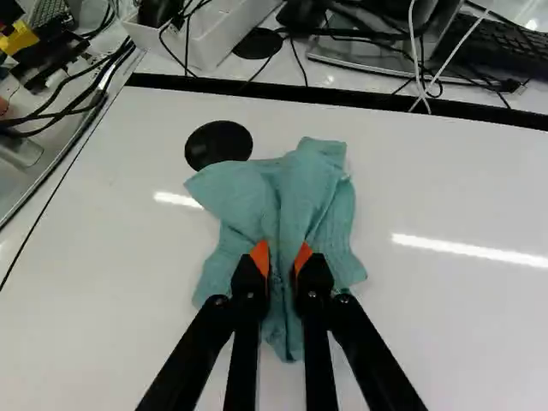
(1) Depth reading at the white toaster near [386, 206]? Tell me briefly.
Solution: I can't find the white toaster in this picture.
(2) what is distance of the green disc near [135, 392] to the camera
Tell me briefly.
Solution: I can't see the green disc here.
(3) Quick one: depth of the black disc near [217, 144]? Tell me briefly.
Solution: Depth: 10.5in.
